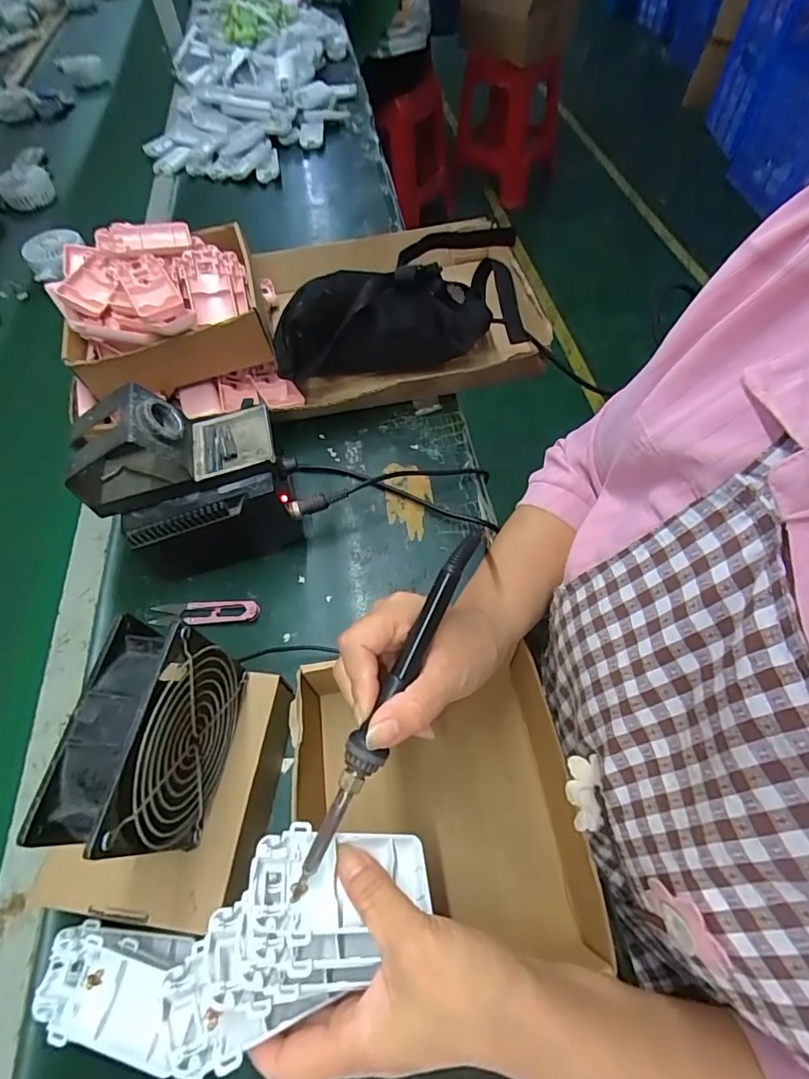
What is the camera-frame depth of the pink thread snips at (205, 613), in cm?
47.2
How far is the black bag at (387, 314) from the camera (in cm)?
62.5
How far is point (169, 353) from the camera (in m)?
0.52
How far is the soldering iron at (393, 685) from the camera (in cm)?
27.7
